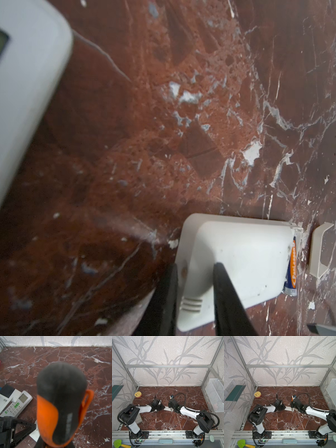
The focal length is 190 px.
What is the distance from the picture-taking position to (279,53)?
5.11 inches

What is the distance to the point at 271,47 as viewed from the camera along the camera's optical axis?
12.4cm

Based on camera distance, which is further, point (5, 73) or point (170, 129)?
point (170, 129)

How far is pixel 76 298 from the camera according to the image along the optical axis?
0.262 ft

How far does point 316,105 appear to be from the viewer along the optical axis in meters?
0.17

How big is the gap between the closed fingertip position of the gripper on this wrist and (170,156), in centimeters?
5.7

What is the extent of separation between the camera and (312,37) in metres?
0.15

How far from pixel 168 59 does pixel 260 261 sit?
4.71 inches

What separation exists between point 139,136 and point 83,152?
0.074ft

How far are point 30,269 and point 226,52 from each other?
0.13 m

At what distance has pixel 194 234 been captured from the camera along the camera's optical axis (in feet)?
0.30

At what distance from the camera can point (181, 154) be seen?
0.10 meters

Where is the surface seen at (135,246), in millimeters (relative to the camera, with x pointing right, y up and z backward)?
(-14, -34, -90)

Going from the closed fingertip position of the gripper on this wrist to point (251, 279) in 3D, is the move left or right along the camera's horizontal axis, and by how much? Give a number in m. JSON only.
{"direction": "right", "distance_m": 0.039}

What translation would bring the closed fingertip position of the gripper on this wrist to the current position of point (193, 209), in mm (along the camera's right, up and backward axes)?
(1, 29, -11)

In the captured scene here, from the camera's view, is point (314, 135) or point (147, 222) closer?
point (147, 222)

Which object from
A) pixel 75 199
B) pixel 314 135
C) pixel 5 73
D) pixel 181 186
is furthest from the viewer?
pixel 314 135

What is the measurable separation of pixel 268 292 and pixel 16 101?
0.528ft

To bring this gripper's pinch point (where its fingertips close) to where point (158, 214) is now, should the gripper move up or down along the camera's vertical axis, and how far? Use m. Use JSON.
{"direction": "up", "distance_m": 0.029}

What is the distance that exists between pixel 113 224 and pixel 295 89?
16.7cm

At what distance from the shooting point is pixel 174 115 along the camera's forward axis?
0.09 meters

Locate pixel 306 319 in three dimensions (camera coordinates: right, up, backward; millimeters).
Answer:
(177, -181, -218)

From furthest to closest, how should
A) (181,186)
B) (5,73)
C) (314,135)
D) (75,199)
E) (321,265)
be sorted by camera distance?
(321,265) > (314,135) > (181,186) > (75,199) > (5,73)

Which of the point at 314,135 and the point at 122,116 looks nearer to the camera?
the point at 122,116

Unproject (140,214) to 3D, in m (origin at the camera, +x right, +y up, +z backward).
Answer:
(-0.012, -0.020, -0.089)

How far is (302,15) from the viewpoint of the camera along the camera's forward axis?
0.14 metres

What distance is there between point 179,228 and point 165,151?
0.04 metres
